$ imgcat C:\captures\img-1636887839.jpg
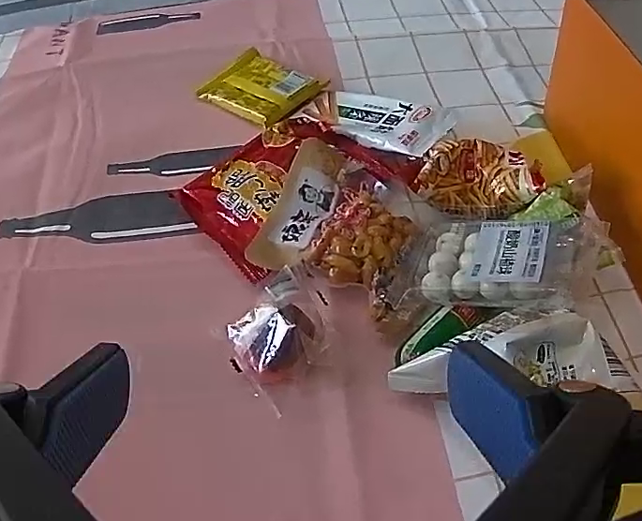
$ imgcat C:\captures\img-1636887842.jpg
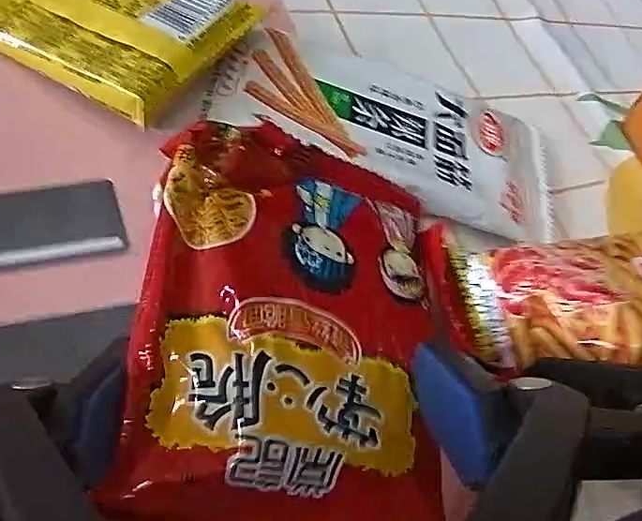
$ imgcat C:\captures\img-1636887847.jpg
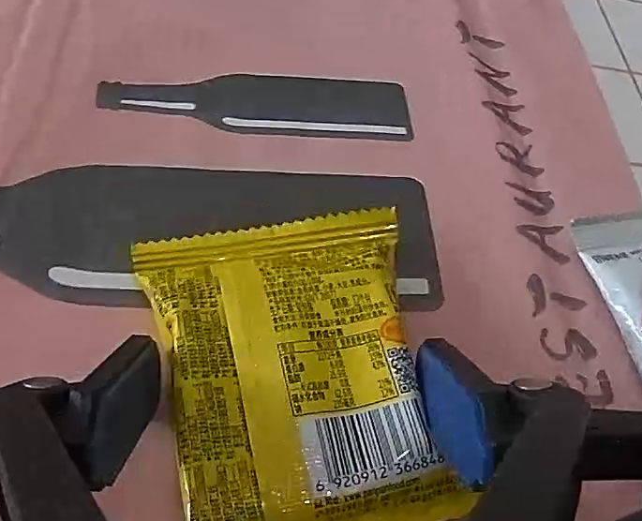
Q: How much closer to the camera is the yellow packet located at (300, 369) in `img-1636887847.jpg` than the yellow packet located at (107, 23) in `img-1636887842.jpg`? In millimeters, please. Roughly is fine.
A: 56 mm
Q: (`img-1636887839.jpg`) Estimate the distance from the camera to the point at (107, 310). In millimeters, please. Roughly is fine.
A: About 401 mm
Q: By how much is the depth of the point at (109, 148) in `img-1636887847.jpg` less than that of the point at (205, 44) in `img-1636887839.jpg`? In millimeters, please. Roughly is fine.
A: 390 mm
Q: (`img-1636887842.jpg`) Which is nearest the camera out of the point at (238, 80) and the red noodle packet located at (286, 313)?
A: The red noodle packet located at (286, 313)
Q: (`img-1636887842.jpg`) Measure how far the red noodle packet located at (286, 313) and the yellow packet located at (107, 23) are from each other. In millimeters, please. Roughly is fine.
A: About 120 mm
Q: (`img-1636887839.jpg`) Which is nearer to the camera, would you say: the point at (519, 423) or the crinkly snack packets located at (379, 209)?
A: The point at (519, 423)
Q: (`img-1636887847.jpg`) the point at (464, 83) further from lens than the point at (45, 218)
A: Yes
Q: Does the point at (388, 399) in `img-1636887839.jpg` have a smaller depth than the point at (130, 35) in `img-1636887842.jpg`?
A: No
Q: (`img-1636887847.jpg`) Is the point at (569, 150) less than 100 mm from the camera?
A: No
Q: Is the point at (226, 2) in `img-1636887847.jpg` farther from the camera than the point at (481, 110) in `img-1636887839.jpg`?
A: No
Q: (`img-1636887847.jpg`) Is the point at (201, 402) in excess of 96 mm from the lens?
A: Yes
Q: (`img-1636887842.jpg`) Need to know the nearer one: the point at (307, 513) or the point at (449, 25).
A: The point at (307, 513)
